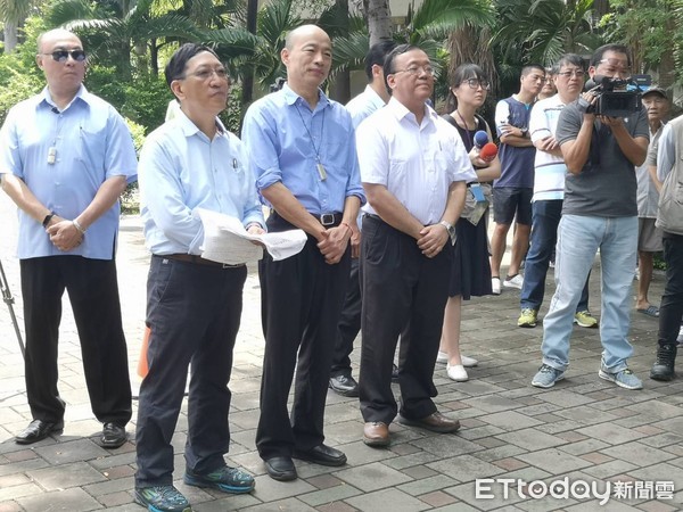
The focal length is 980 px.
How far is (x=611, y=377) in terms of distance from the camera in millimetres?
6477

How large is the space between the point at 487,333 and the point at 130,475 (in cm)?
386

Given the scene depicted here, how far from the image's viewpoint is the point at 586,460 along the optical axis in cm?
501

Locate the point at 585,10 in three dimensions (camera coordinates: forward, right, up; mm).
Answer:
(17641, 4395, 4415)

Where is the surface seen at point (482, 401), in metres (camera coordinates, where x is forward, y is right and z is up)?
(6.08, 0.87, -0.90)

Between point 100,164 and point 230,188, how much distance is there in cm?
115

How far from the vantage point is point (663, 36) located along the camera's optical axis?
365 inches

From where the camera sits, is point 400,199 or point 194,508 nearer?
point 194,508

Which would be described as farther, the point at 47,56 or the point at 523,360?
the point at 523,360

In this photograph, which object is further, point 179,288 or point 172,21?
point 172,21

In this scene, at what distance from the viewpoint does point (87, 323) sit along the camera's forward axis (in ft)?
17.2

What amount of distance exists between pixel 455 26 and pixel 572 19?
2916 millimetres

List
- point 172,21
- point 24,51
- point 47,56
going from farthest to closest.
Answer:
point 24,51, point 172,21, point 47,56

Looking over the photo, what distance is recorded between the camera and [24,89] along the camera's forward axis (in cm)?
2638

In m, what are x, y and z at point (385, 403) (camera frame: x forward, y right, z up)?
(5.32, 0.24, -0.80)

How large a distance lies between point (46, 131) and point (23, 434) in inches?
63.5

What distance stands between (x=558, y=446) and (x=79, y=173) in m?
2.92

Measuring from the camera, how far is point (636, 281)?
10.0 metres

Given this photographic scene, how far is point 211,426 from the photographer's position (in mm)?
4559

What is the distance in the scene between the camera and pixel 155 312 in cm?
428

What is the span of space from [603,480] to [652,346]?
306 cm

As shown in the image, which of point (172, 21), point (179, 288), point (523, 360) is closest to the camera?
point (179, 288)

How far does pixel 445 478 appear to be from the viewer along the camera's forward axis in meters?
4.77
